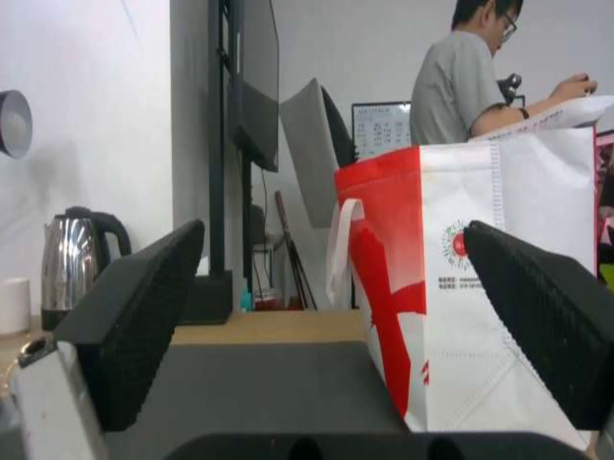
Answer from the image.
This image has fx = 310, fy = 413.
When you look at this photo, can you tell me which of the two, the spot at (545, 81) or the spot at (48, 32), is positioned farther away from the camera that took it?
The spot at (545, 81)
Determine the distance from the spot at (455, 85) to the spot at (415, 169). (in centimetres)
Approx. 75 cm
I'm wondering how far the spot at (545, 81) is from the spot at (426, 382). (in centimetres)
Approx. 329 cm
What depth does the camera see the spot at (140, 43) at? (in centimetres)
Approx. 88 cm
